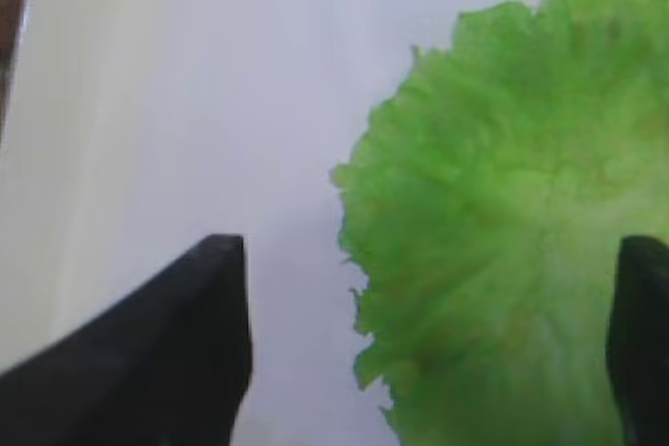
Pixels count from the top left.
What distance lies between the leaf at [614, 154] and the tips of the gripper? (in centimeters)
5.7 centimeters
